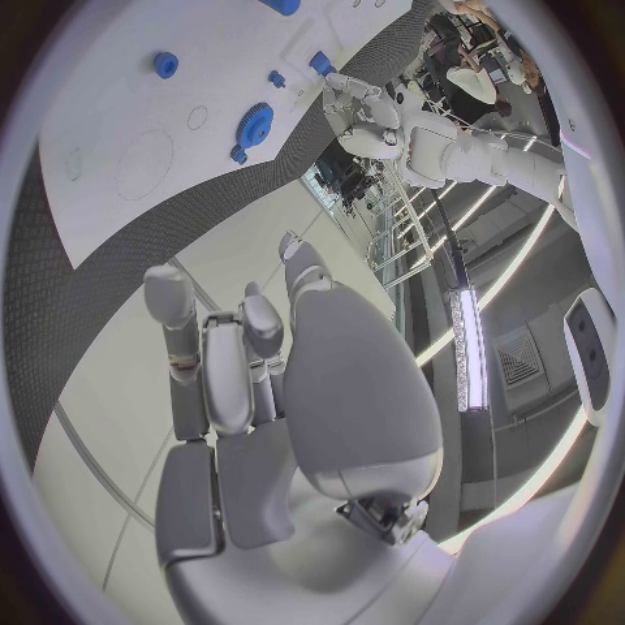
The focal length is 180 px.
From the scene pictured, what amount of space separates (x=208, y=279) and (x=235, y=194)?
777 mm

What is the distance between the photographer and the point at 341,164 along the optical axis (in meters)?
1.795

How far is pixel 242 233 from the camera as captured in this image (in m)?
1.135

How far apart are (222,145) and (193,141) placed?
0.056 metres

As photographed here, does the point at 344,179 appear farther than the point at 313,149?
Yes

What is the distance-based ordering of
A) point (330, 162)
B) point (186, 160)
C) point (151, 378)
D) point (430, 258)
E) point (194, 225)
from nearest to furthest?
1. point (186, 160)
2. point (194, 225)
3. point (151, 378)
4. point (430, 258)
5. point (330, 162)

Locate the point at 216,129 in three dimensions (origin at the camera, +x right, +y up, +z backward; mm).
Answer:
(-103, 170, -146)

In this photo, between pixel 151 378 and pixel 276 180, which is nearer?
pixel 276 180

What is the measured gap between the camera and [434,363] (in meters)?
2.113

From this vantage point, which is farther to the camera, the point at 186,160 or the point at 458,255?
the point at 458,255

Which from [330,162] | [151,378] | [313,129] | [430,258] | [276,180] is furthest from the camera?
[330,162]

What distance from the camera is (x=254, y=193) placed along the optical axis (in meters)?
0.435

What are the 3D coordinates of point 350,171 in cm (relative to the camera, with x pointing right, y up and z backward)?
(52.5, 134.7, -180.7)

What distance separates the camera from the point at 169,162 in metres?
0.124

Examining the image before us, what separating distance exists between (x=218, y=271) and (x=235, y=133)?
970 millimetres

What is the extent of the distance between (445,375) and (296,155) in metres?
2.595

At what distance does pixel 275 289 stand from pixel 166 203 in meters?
1.168

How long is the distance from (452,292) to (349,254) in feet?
3.239

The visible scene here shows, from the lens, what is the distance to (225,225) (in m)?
1.054

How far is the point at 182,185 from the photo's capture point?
0.174 meters

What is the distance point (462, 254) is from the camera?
0.576 meters

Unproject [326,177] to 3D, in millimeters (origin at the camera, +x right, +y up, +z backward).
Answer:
(248, 1372, -1987)

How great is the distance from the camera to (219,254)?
3.393 ft
